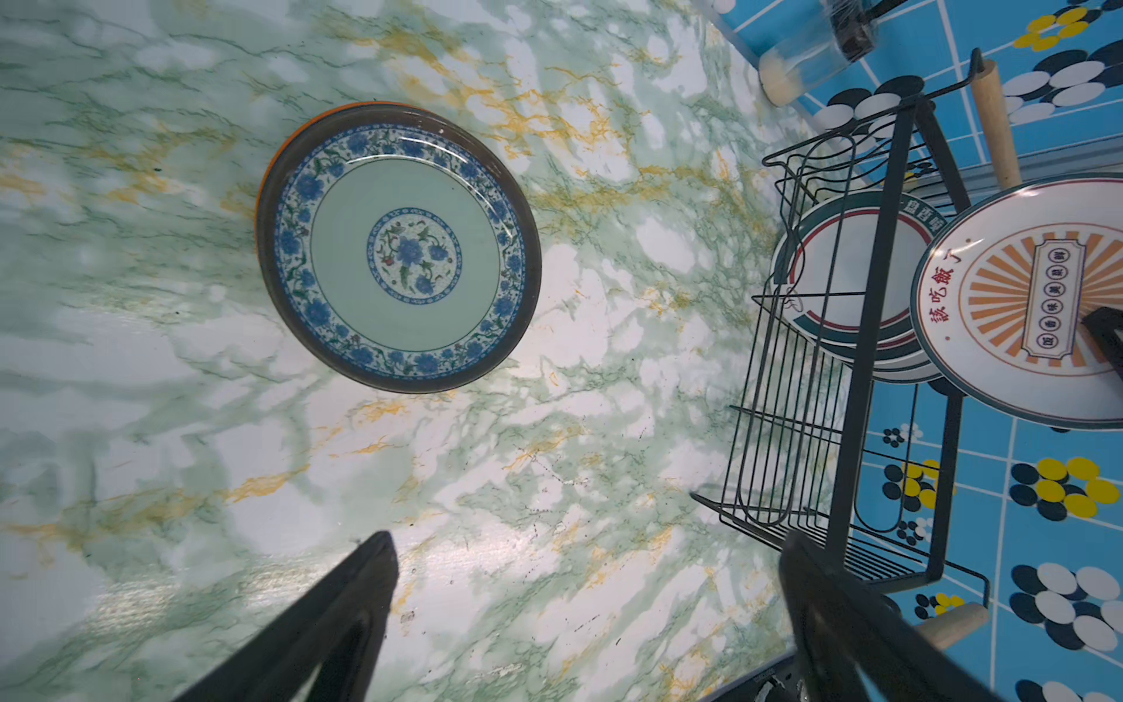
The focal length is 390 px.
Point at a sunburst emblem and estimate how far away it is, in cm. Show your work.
Position in the image: (1020, 305)
Edge pixels: (1041, 227), (1041, 372)
Span in pixels = 372 - 227 = 145 px
Physical span ~ 11.8 cm
Distance = focal length * physical span / span in pixels = 390 * 11.8 / 145 = 31.7 cm
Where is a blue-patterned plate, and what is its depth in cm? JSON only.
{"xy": [397, 250], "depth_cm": 22.9}
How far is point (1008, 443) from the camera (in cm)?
61.3
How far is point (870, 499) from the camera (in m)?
0.726
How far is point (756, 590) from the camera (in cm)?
52.3
